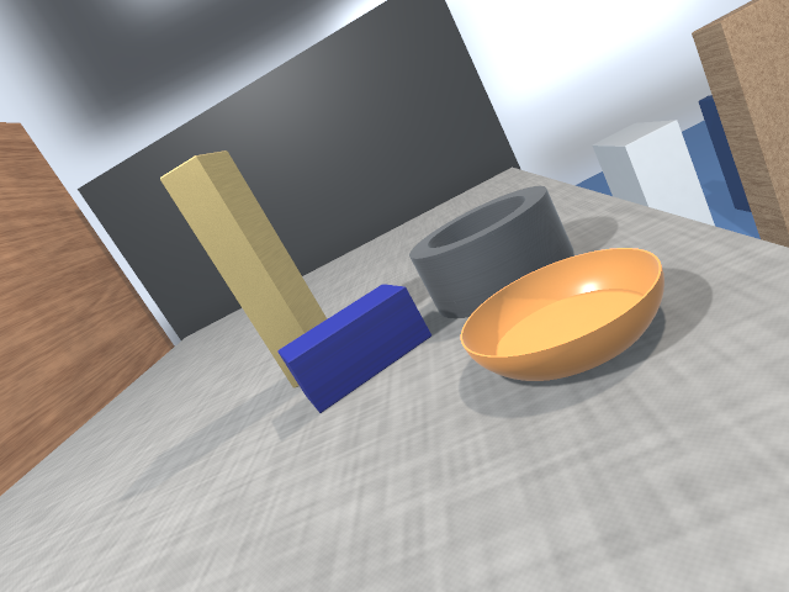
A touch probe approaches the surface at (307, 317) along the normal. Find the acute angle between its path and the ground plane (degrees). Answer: 0
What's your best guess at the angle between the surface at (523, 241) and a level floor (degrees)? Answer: 90
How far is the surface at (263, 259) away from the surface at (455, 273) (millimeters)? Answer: 136
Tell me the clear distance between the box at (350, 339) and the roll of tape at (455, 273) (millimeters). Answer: 21
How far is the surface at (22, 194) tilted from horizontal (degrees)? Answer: 90
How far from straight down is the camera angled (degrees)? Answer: 76
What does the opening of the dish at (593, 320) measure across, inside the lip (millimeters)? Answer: 96
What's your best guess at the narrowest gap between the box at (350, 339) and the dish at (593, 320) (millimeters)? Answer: 60
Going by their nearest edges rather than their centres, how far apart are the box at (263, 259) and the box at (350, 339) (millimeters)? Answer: 16
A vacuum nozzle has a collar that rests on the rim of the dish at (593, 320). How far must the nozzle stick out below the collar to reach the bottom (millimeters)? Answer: 19
